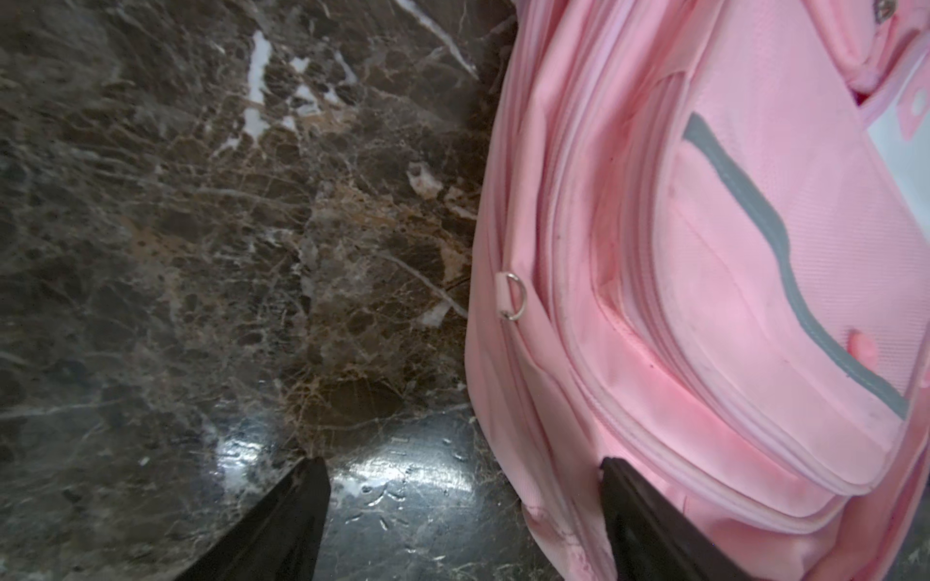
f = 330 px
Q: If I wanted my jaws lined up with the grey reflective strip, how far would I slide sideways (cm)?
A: Estimate: 7.6 cm to the right.
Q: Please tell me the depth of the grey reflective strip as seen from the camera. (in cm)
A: I'd estimate 10.5 cm.
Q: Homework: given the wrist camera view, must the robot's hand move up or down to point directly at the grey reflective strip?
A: Go up to aim at the grey reflective strip.
